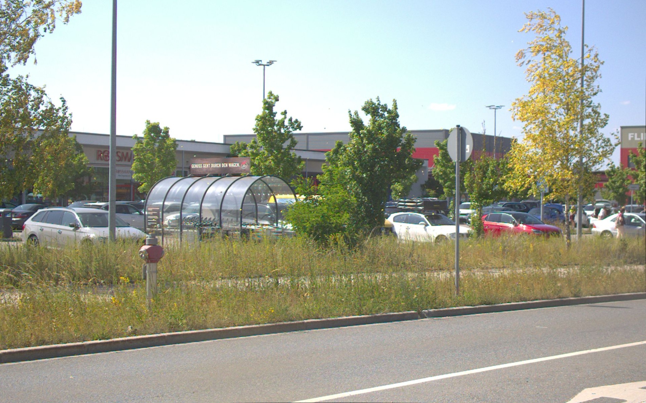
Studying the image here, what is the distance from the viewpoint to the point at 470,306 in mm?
16568

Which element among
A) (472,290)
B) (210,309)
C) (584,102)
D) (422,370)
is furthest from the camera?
(584,102)

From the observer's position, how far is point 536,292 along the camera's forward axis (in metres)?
18.1

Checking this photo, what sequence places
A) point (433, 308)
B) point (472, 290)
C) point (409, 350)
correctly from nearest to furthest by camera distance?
point (409, 350) → point (433, 308) → point (472, 290)

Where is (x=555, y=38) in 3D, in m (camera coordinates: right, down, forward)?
(6.70, -4.51, 32.90)

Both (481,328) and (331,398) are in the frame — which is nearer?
(331,398)

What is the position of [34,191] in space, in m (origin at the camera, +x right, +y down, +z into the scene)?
(-4.96, -0.10, 19.96)

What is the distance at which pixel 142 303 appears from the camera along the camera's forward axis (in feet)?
44.4

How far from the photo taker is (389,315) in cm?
1511

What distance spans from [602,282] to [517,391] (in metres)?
11.3

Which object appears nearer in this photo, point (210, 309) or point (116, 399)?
point (116, 399)

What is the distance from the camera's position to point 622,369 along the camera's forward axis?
34.2ft

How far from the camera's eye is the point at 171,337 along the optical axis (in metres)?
12.4

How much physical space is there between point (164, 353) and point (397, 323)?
13.3 feet

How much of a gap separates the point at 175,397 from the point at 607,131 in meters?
24.3

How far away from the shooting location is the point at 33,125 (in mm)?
19852

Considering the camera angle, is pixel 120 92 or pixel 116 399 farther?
pixel 120 92

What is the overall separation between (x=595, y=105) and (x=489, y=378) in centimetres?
2339

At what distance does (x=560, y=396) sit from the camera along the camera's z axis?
29.0 ft

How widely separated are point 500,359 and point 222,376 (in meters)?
2.81

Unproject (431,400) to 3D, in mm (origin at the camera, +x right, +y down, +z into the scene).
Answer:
(837, 1537, 8752)

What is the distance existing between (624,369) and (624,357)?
2.76 ft

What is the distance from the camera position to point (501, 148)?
126ft
